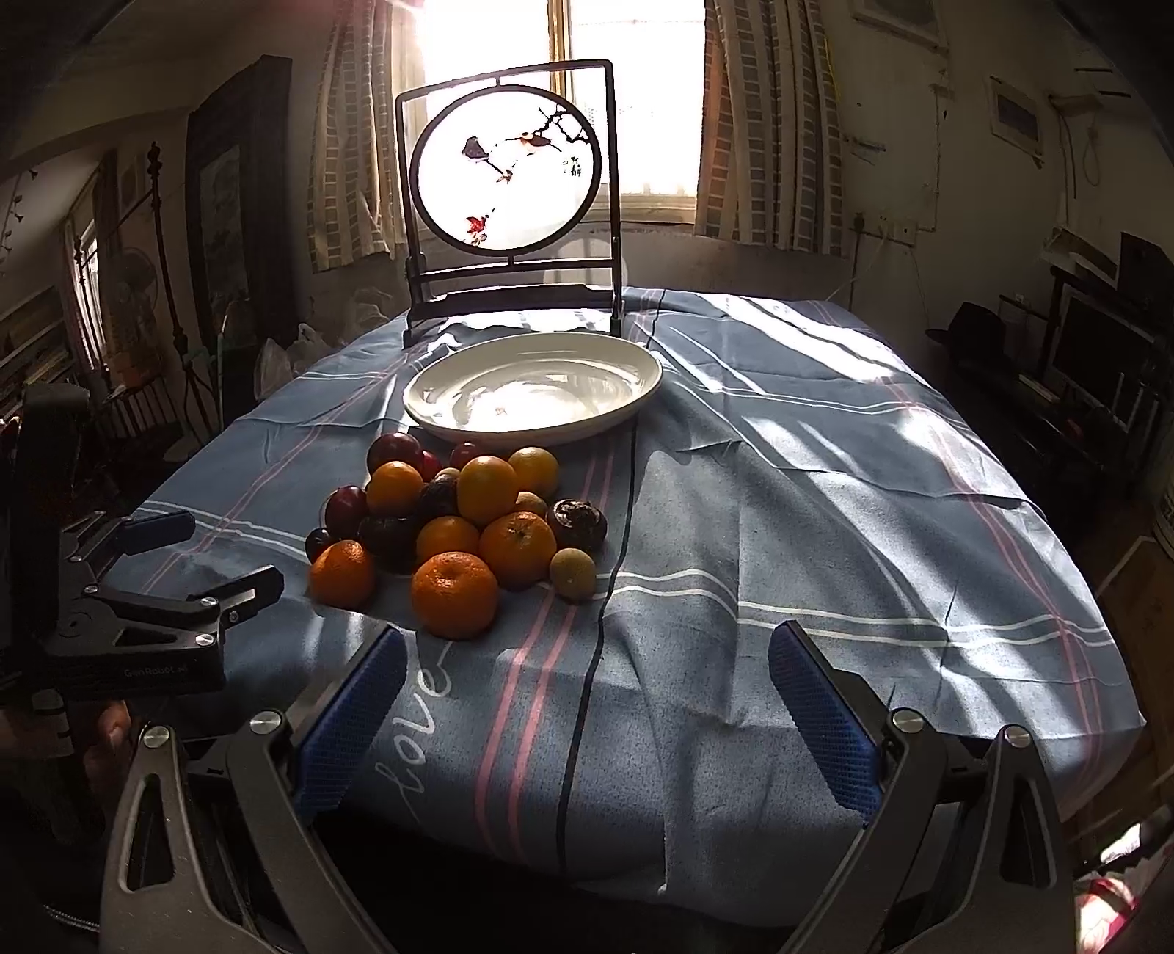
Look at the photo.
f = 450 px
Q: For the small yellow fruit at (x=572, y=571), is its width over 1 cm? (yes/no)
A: Yes
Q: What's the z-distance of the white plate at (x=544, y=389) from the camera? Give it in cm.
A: 46.7 cm
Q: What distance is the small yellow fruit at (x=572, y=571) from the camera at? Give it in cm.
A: 24.1 cm
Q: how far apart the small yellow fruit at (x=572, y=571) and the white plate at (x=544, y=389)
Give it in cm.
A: 27.6 cm
